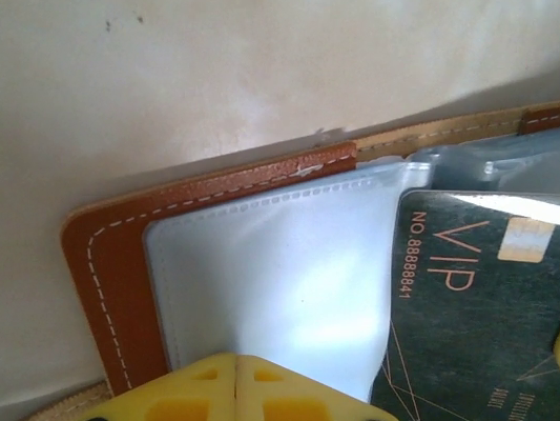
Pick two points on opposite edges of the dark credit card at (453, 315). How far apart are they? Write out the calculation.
Actual size ≈ 4.1 cm
Endpoints: (390, 306), (559, 332)
Apparent size = √((559 - 390)² + (332 - 306)²) = 171 px
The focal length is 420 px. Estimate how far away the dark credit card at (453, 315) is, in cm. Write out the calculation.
Distance from the camera = focal length × actual size / apparent size = 420 × 4.1 / 171 = 10.1 cm
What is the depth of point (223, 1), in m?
0.063
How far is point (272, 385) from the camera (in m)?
0.074
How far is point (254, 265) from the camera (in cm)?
8.4
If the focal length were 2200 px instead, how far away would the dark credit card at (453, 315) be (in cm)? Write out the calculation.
Distance from the camera = focal length × actual size / apparent size = 2200 × 4.1 / 171 = 52.7 cm
